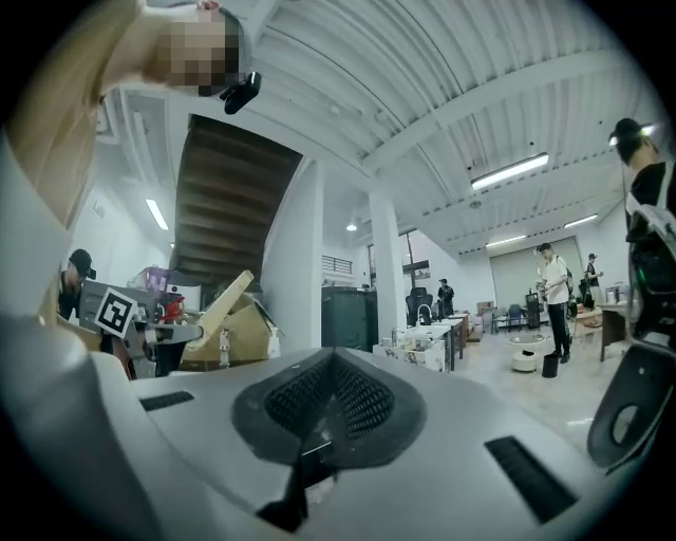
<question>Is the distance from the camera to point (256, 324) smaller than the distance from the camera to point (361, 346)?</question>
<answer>Yes.</answer>
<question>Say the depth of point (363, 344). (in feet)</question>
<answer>That's 5 feet.</answer>
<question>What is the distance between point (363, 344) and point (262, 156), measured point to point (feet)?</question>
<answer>I get 8 feet.</answer>
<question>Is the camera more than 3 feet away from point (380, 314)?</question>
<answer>Yes.</answer>
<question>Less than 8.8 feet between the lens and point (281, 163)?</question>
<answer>Yes.</answer>
